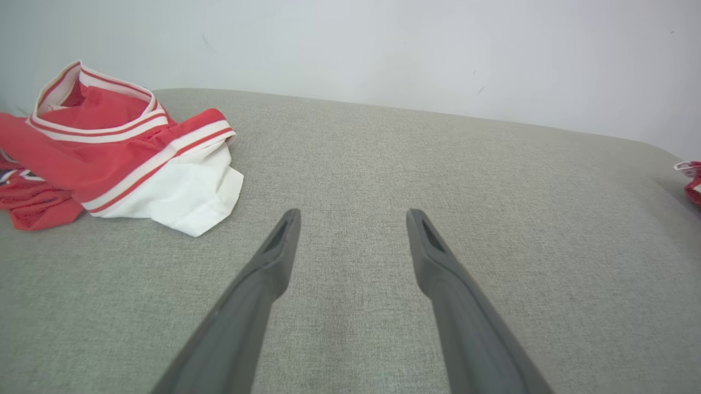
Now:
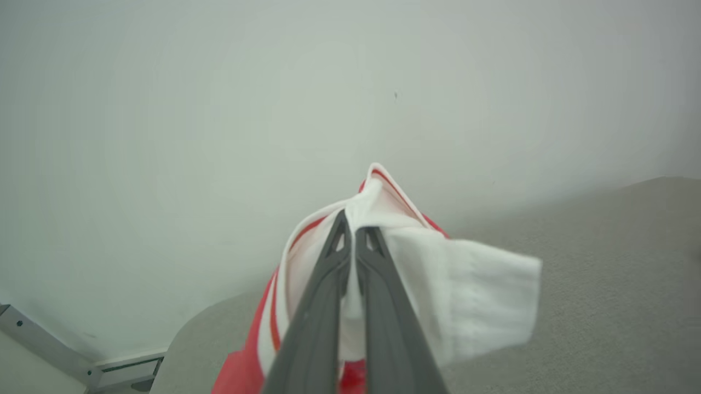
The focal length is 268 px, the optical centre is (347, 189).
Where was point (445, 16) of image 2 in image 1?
out of view
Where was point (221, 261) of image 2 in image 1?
[182, 64]
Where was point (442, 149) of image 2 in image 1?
[451, 21]
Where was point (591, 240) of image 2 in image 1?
[553, 137]
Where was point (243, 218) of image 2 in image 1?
[221, 16]
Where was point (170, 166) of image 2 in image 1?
out of view
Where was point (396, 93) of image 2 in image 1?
out of view
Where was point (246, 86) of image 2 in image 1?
out of view
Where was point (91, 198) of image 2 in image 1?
out of view
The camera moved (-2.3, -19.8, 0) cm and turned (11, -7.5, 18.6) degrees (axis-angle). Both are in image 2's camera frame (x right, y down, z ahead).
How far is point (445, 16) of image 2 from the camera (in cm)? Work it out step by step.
Same point in image 1: out of view, so can't triangulate
Depth by eye ≈ 41.9 cm
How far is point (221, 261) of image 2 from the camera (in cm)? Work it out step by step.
Same point in image 1: (182, 64)
Lens distortion: small
With the camera's turn undone = (182, 64) rotated by (-11, 7.5, -18.6) degrees = (214, 173)
Parallax in y = 173 − 261 = -88 px
Pixels from centre = 173 − 189 = -16 px
Depth = (focal length × move down − pixels from centre × move ahead) ÷ parallax = (268 × (-19.8) − (-16) × 0) ÷ (-88) = (-5306.4 − 0) ÷ (-88) = -5306.4 ÷ (-88) = 60.3 cm
